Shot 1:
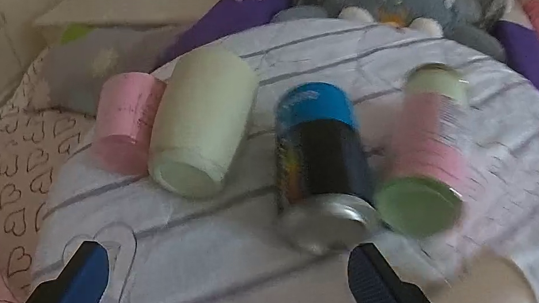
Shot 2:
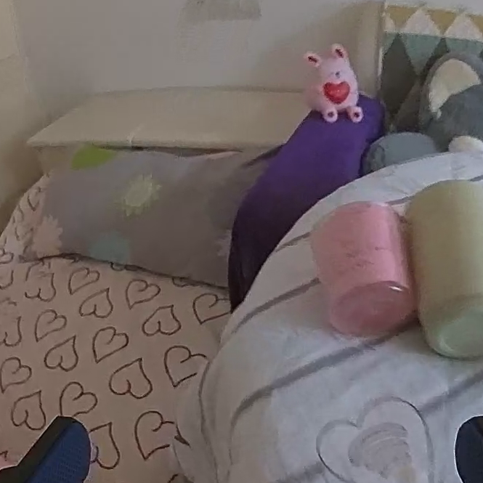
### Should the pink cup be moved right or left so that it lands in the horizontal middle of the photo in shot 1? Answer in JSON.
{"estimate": "right"}

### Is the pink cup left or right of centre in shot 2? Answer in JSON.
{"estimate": "right"}

